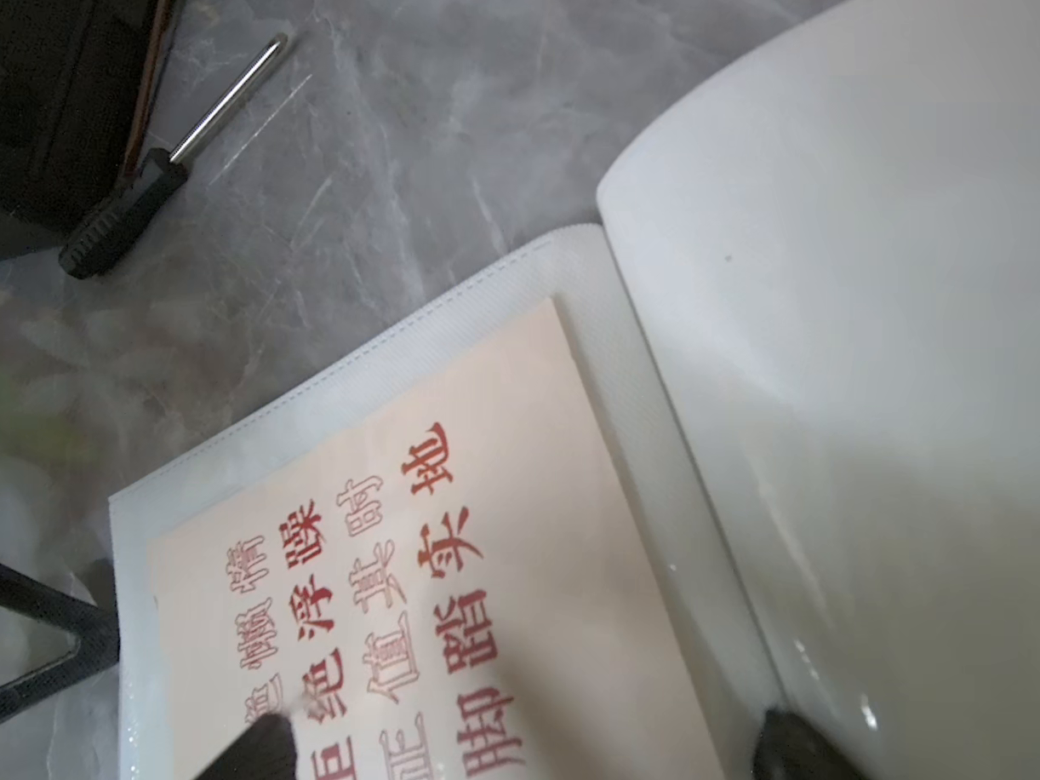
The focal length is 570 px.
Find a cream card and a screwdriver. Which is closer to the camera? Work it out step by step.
Cream card: at (417, 594), depth ≈ 11.1 cm
Screwdriver: at (111, 228), depth ≈ 19.6 cm
Depths: 11.1 < 19.6
Answer: cream card
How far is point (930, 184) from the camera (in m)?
0.084
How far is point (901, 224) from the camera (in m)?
0.085
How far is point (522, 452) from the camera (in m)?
0.107
